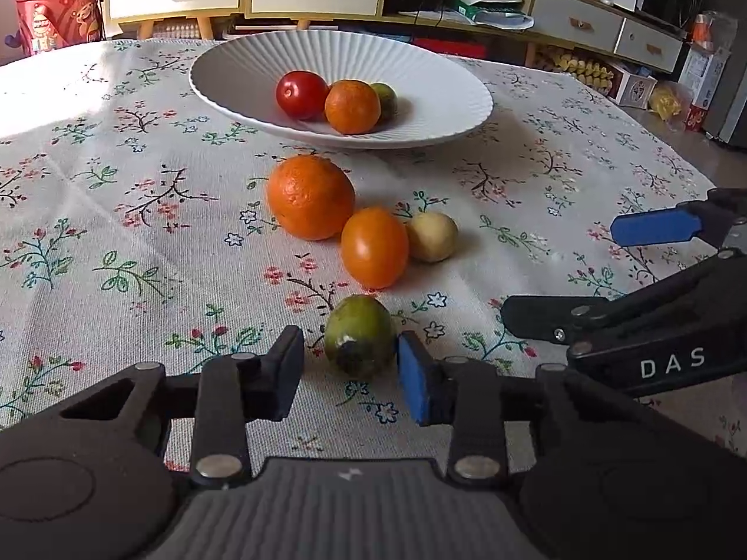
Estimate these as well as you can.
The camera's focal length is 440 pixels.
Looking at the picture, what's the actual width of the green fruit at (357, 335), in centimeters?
Looks like 2.7 centimetres.
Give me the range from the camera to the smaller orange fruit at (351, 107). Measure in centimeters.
It's 26.9 centimetres away.
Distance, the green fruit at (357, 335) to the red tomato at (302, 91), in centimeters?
Approximately 18.9 centimetres.
